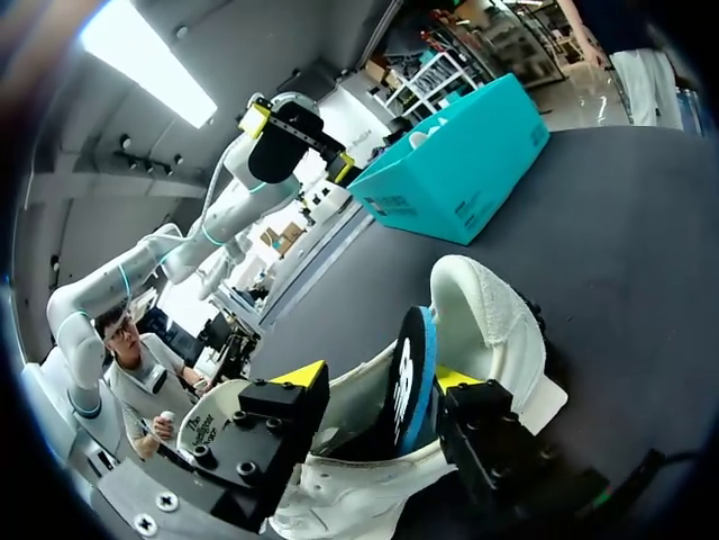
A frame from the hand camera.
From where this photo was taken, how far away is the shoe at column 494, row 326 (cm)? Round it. Around 8 cm.
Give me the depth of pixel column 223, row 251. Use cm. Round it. Close to 151 cm.
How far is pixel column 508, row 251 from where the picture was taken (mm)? The camera is 233 mm from pixel column 508, row 251.
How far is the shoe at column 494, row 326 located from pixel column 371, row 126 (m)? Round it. The distance is about 4.86 m.
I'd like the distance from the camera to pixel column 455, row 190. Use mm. Somewhere near 264 mm.
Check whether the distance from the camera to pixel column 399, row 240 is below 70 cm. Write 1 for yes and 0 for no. 1
